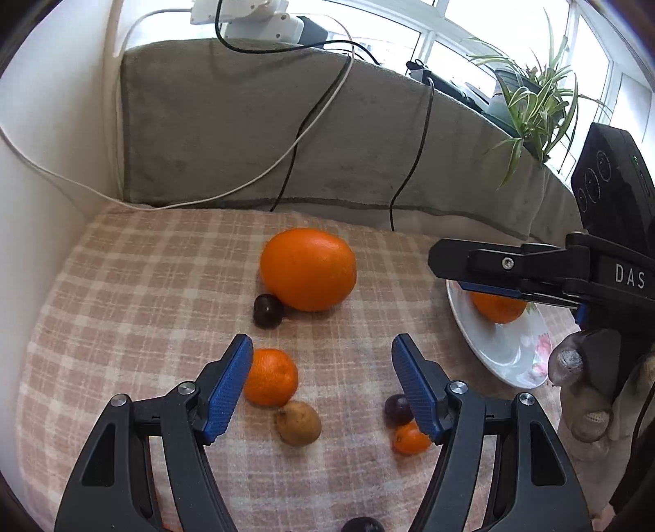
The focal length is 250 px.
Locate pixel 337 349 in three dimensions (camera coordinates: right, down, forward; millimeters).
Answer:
(11, 60, 190)

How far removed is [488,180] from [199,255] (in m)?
0.40

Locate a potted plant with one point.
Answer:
[532, 94]

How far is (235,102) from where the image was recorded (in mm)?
205

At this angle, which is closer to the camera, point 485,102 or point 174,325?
point 174,325

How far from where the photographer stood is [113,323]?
5.75 inches

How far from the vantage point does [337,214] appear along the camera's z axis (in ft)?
1.06

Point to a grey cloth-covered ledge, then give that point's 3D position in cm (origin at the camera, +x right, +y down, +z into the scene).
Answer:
(286, 135), at (-3.9, -14.8, 24.2)

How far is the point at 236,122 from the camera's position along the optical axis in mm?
221

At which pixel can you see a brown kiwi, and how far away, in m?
(298,422), 0.127 m

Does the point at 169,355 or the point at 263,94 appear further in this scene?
the point at 263,94

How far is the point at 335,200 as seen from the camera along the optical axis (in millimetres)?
312

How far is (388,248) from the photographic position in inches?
11.84

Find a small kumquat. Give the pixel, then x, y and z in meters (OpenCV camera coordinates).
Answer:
(410, 439), at (0.058, 0.109, 0.131)

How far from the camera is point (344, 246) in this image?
191mm

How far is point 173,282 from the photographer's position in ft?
0.63

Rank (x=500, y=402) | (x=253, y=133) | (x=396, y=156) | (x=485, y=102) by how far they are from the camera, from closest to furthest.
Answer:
(x=500, y=402) → (x=253, y=133) → (x=396, y=156) → (x=485, y=102)

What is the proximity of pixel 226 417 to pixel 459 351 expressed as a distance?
22.1cm

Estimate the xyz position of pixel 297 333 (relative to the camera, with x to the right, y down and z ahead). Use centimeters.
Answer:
(-2.0, 4.8, 19.3)

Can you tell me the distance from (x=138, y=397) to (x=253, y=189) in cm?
25.2

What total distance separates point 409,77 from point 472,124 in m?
0.11

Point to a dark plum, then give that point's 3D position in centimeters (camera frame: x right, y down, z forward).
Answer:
[268, 310], at (-4.0, 2.9, 18.2)

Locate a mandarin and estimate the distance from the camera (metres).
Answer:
(270, 376), 0.136 metres
